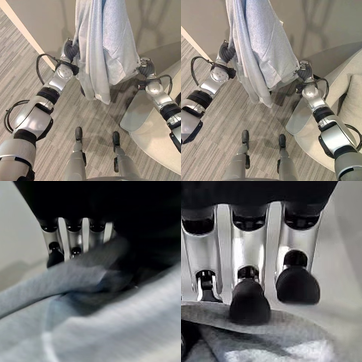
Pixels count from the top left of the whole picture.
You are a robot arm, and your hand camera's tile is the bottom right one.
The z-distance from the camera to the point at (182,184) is 2.6 inches.
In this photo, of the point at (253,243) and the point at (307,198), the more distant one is the point at (253,243).
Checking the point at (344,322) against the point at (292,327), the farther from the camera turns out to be the point at (344,322).
